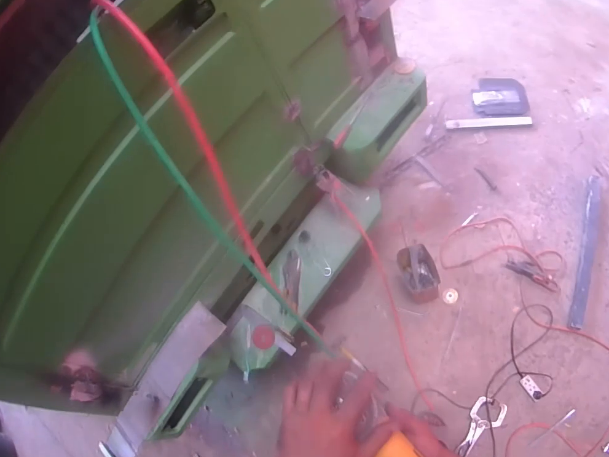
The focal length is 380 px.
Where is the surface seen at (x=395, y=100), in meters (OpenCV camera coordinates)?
(0.273, -0.398, 1.092)

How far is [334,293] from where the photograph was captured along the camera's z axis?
5.105ft

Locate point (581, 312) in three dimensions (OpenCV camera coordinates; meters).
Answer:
(1.057, 0.365, 1.155)

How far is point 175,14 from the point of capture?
0.64 m

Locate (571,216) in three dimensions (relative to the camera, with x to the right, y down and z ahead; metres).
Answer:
(1.137, -0.031, 1.320)

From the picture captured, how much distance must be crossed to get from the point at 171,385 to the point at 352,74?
1.00 metres

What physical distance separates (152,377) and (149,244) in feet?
1.33

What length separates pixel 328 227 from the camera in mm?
1289

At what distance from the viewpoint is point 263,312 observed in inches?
48.40

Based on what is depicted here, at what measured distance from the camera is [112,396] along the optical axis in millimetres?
880

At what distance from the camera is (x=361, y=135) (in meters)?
1.07

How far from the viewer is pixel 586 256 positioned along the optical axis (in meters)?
1.23

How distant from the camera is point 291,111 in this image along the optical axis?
0.92m

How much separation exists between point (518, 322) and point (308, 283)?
83.0 cm

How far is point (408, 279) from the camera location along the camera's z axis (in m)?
1.36

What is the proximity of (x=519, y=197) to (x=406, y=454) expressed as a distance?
1.39 m
